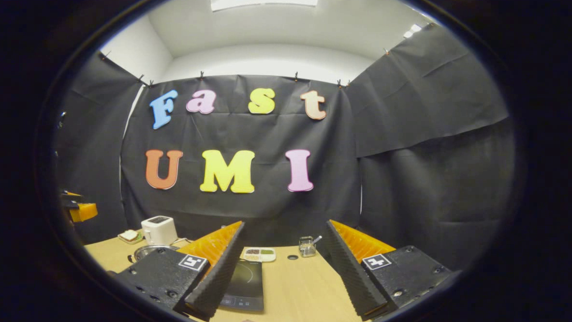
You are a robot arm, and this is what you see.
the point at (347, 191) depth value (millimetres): 970
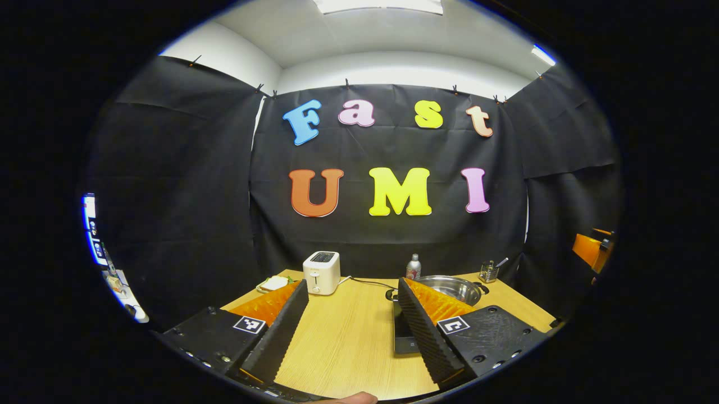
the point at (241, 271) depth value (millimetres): 766
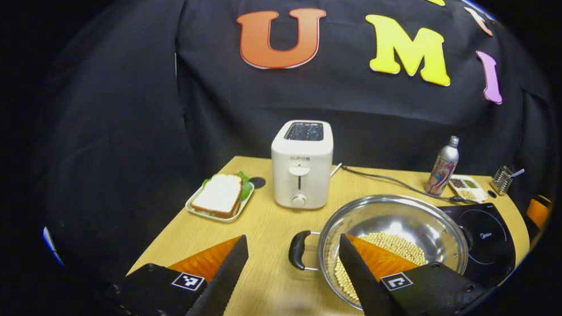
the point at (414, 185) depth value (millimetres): 397
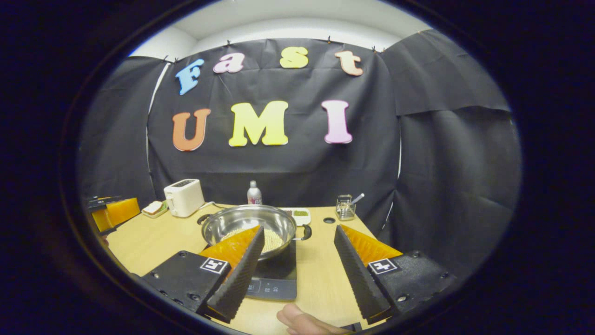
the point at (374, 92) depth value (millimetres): 770
